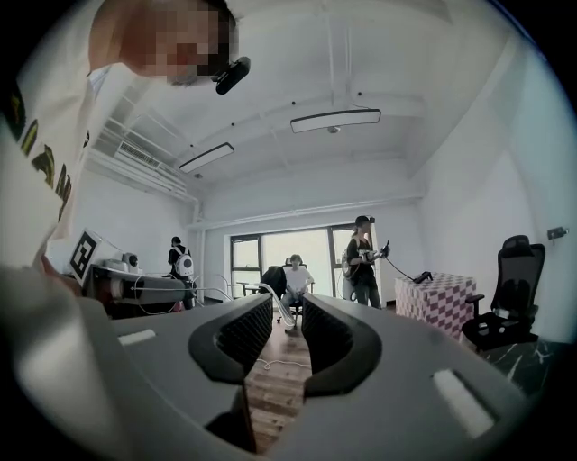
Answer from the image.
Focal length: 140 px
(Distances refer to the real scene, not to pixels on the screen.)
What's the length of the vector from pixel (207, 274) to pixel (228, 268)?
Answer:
0.74 metres.
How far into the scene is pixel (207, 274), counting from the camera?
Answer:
3.54 metres.
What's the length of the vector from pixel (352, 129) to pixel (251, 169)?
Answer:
2.49 metres.
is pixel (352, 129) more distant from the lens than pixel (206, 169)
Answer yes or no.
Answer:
No.
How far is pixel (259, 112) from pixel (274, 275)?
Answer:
3.00 metres.
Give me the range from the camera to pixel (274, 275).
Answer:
2.58 metres.
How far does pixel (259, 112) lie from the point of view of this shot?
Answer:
1.88 metres.
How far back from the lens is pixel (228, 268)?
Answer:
3.51 metres.
